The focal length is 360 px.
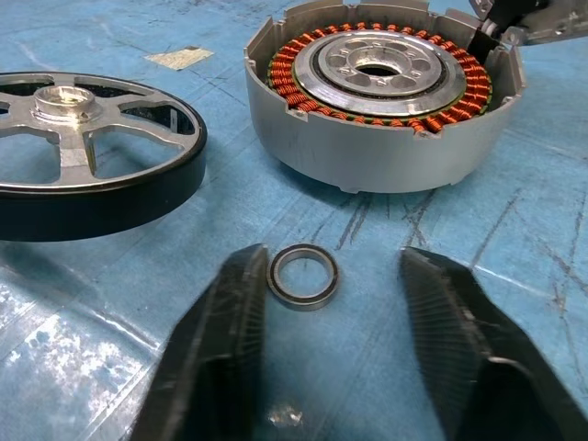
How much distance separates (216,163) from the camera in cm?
13.9

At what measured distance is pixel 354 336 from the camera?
0.311ft

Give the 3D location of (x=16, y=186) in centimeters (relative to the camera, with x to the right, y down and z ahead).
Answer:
(-6.4, -0.8, 8.4)

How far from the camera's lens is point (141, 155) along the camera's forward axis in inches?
5.60

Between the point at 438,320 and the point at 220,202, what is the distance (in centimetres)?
7.8

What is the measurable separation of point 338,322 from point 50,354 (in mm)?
76

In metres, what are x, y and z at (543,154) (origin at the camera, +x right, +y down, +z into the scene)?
(0.099, -0.026, 0.140)

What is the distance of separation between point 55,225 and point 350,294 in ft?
0.258

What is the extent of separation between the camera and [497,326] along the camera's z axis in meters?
0.068

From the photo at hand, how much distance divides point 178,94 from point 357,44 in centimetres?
8.5

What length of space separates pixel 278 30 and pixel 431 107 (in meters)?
0.069

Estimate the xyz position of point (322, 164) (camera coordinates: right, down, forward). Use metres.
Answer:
(0.010, -0.018, 0.114)

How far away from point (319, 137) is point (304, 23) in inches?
2.82

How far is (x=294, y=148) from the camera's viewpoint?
11.5 centimetres

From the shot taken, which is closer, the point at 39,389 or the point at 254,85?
the point at 39,389

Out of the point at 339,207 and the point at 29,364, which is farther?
the point at 339,207

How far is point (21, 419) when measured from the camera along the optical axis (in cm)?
8.4

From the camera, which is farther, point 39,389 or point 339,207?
point 339,207

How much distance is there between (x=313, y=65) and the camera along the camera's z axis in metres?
0.132

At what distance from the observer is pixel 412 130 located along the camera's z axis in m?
0.099

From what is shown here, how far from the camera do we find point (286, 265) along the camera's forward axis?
0.110 m
